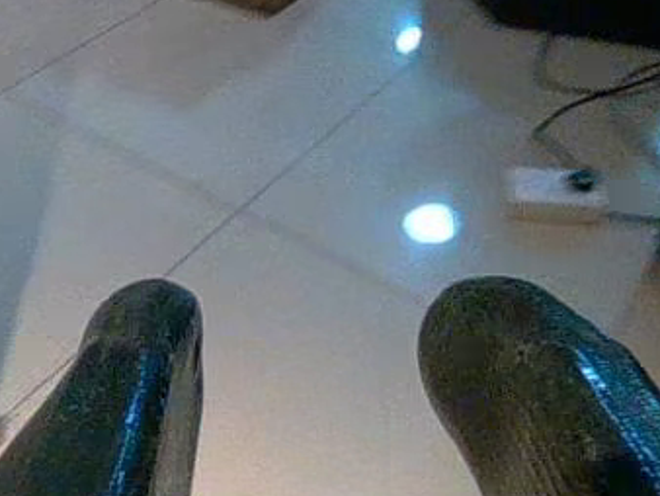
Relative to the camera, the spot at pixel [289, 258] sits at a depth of 1052 mm.
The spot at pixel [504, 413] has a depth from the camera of 81 mm.
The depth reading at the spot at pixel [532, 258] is 1062 mm.
